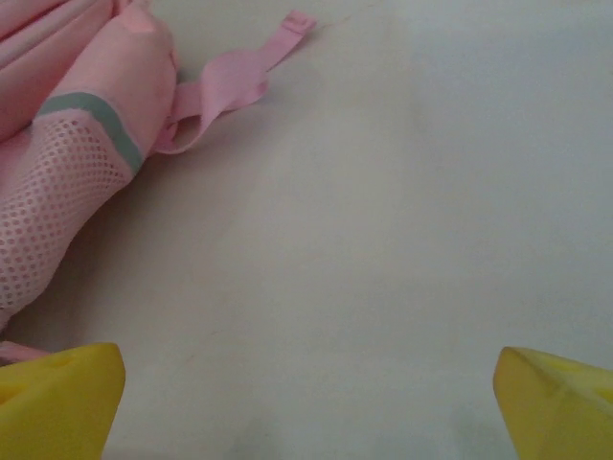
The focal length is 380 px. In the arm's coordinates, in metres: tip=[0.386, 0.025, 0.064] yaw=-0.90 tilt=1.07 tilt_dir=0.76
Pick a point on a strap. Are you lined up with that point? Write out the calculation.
Strap: pixel (233, 80)
Where the gripper would land, going straight down: (332, 400)
Gap right in the picture ≈ -0.047 m
Gap up in the picture ≈ 0.163 m
Picture right, in the arm's axes = (cos(yaw), sin(yaw)) = (cos(-0.90), sin(-0.90)) = (0.622, -0.783)
Picture up, in the arm's axes = (-sin(yaw), cos(yaw)) = (0.783, 0.622)
Move = gap right × picture right + gap up × picture up = -0.047 × (0.622, -0.783) + 0.163 × (0.783, 0.622) = (0.098, 0.138) m
Goal = tip + move = (0.386, 0.025) + (0.098, 0.138) = (0.484, 0.163) m
Length of the move = √(0.098² + 0.138²) = 0.169 m
Lined up (within 0.02 m)? 0.169 ≥ 0.02, so no
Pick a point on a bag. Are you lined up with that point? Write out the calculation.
Bag: pixel (92, 100)
Where the gripper would land, going straight down: (332, 400)
Gap right in the picture ≈ -0.090 m
Gap up in the picture ≈ 0.107 m
Picture right, in the arm's axes = (cos(yaw), sin(yaw)) = (cos(-0.90), sin(-0.90)) = (0.622, -0.783)
Picture up, in the arm's axes = (-sin(yaw), cos(yaw)) = (0.783, 0.622)
Move = gap right × picture right + gap up × picture up = -0.090 × (0.622, -0.783) + 0.107 × (0.783, 0.622) = (0.028, 0.137) m
Goal = tip + move = (0.386, 0.025) + (0.028, 0.137) = (0.414, 0.162) m
Length of the move = √(0.028² + 0.137²) = 0.140 m
Lined up (within 0.02 m)? 0.140 ≥ 0.02, so no
